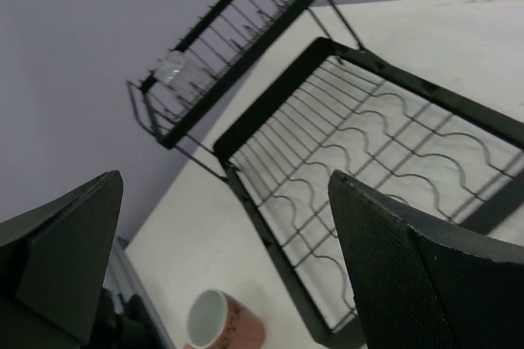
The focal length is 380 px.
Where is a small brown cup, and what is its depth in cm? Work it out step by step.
Location: (220, 322)
Endpoints: (188, 319), (258, 319)
Span in the image = 258 - 188 = 70 px
Physical span ~ 8.9 cm
Distance from the camera = focal length * physical span / span in the image = 380 * 8.9 / 70 = 48.3 cm
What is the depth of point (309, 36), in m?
0.81
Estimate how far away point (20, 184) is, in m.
0.73
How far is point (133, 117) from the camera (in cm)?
80.8
